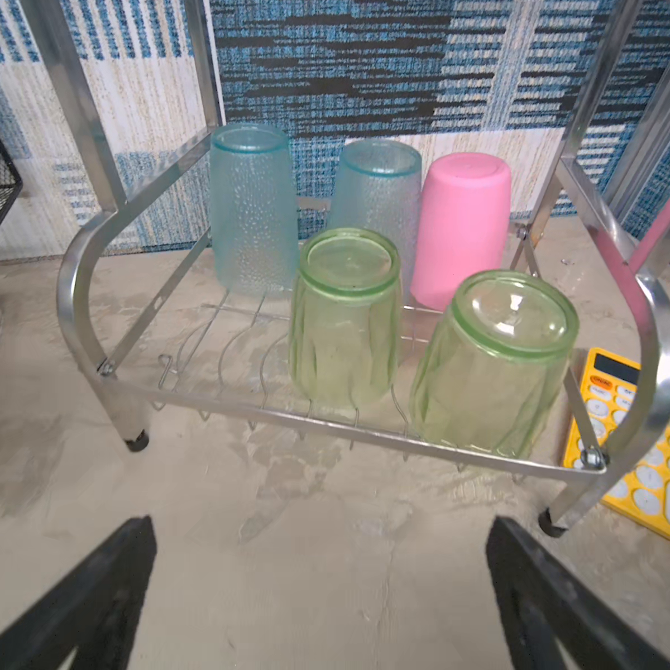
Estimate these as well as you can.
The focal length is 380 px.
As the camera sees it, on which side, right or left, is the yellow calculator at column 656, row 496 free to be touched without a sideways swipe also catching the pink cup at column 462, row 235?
right
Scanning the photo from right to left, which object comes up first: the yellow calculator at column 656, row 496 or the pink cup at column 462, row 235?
the yellow calculator
